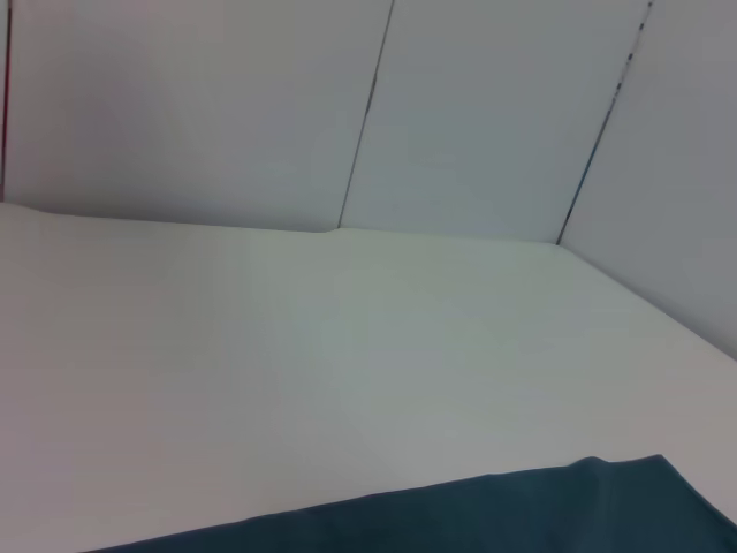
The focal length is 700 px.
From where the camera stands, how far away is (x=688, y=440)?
0.644m

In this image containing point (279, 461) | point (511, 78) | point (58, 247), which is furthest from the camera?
point (511, 78)

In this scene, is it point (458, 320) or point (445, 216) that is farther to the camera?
point (445, 216)

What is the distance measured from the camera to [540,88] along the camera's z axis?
0.938 meters

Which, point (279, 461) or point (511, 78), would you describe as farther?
point (511, 78)

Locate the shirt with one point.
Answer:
(552, 507)

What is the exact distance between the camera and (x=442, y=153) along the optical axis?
0.920 m

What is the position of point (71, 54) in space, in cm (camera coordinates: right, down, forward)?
(-28.2, -22.2, 69.1)

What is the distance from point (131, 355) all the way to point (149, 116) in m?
0.313

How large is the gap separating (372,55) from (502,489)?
0.527m

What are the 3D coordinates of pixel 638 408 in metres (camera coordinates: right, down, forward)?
(0.265, 0.121, 0.675)

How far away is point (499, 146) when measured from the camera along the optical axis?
37.51 inches

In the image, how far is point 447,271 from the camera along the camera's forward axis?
2.841 feet

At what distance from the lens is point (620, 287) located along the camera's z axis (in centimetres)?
97.4

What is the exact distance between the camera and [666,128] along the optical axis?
0.937m

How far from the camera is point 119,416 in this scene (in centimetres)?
47.4

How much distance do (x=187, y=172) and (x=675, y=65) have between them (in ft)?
2.100

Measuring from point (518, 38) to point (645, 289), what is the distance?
37.7 cm
